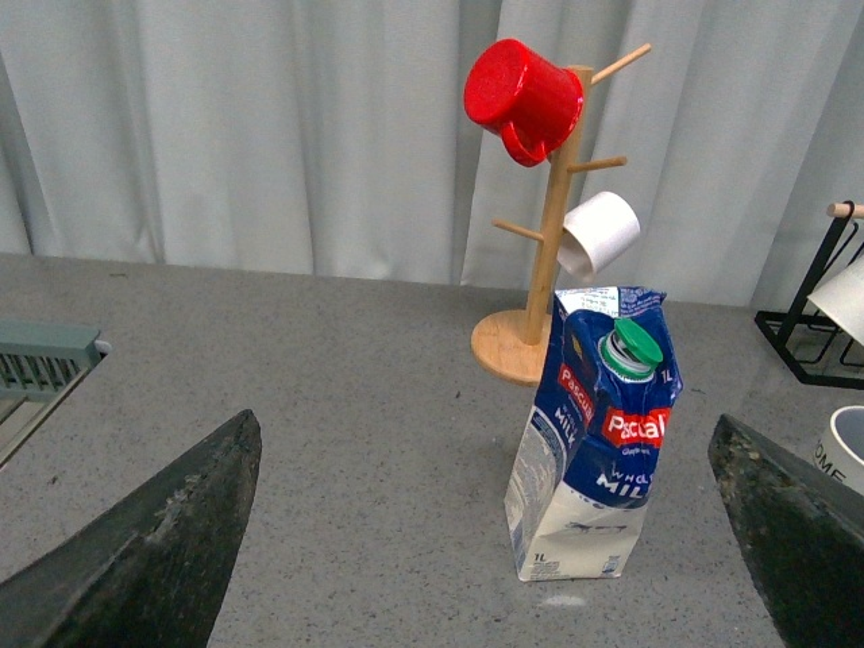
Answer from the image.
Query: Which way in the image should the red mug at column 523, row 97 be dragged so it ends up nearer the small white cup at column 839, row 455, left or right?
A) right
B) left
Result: A
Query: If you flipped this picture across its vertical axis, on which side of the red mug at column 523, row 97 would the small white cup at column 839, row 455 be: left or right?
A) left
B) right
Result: A
